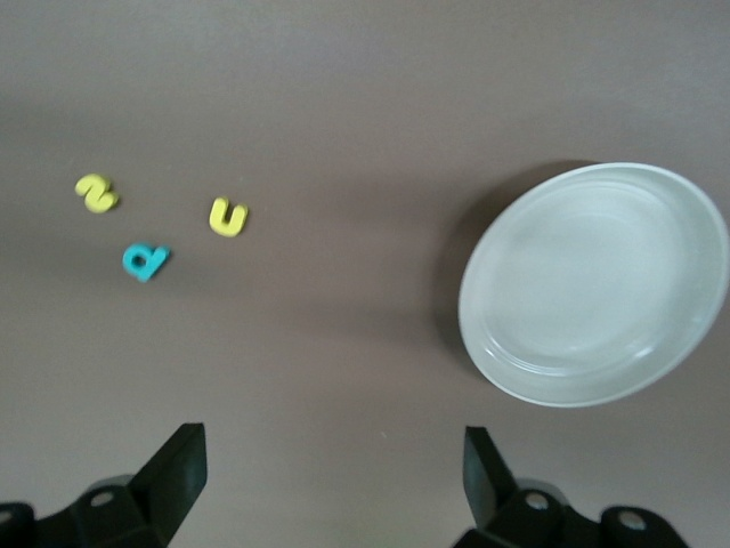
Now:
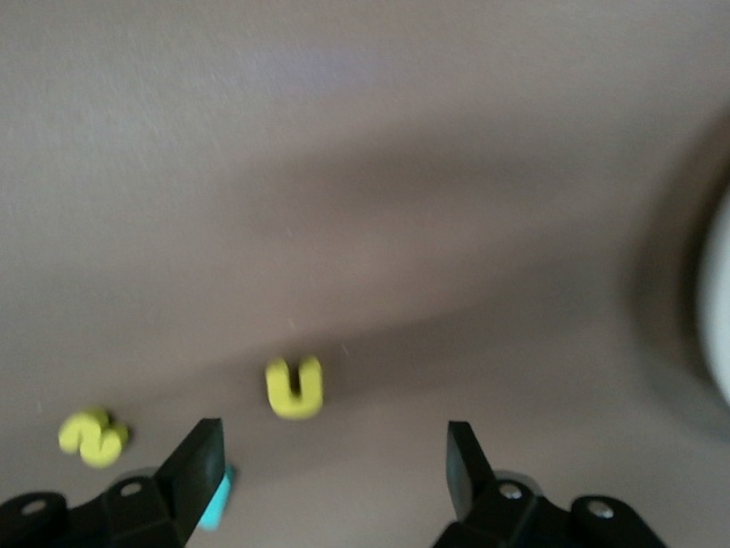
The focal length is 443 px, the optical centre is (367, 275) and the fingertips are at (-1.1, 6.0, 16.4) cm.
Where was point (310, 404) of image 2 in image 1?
[233, 229]
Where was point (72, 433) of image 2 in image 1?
[87, 184]
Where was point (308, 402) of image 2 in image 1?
[231, 227]
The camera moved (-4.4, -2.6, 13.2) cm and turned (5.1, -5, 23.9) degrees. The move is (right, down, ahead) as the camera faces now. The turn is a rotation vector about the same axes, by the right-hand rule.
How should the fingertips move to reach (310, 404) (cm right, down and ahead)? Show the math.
In image 1: (233, 229)
Lens distortion: small
Without the rotation = (233, 229) rotated by (-5.1, 5, -23.9) degrees = (274, 317)
Shift in y = 317 - 404 = -87 px
Pixels from centre = 317 - 275 = 42 px
Depth = (focal length * move down - pixels from centre * move ahead) / shift = (443 * (-2.6) - 42 * 13.2) / (-87) = (-1151.8 - 554.4) / (-87) = -1706.2 / (-87) = 19.6 cm
Right of the camera = (x - centre x) * depth / focal length = (310 - 367) * 19.6 / 443 = -2.5 cm
Down from the camera = (y - centre y) * depth / focal length = (404 - 275) * 19.6 / 443 = 5.7 cm
From the fingertips = (right, down, depth) - fingertips = (-2.5, 5.7, 19.6) - (-1.1, 6.0, 16.4) = (-1.4, -0.3, 3.2) cm
If I closed now, would that point be between the fingertips? no
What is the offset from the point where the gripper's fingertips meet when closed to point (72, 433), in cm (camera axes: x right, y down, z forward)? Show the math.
In image 1: (87, 184)
Lens distortion: small
Without the rotation = (87, 184) rotated by (-5.1, 5, -23.9) degrees = (134, 333)
Shift in y = 333 - 433 = -100 px
Pixels from centre = 333 - 275 = 58 px
Depth = (focal length * move down - pixels from centre * move ahead) / shift = (443 * (-2.6) - 58 * 13.2) / (-100) = (-1151.8 - 765.6) / (-100) = -1917.4 / (-100) = 19.2 cm
Right of the camera ~ -13.0 cm
Down from the camera ~ 6.9 cm
From the fingertips = (right, down, depth) - fingertips = (-13.0, 6.9, 19.2) - (-1.1, 6.0, 16.4) = (-11.9, 0.9, 2.8) cm
If I closed now, would that point be between the fingertips? no
